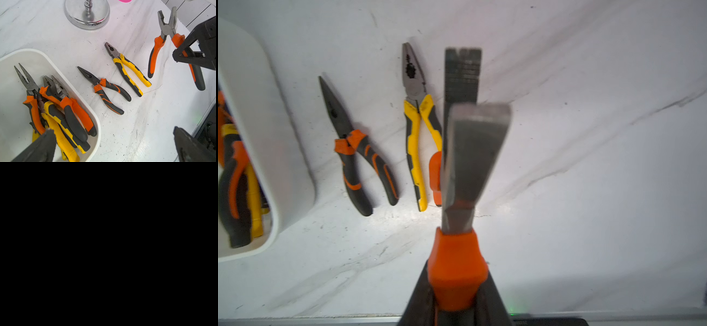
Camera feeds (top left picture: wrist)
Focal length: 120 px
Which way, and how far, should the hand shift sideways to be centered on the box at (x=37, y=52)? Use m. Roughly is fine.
0.15 m left
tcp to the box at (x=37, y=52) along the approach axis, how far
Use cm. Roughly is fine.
17 cm
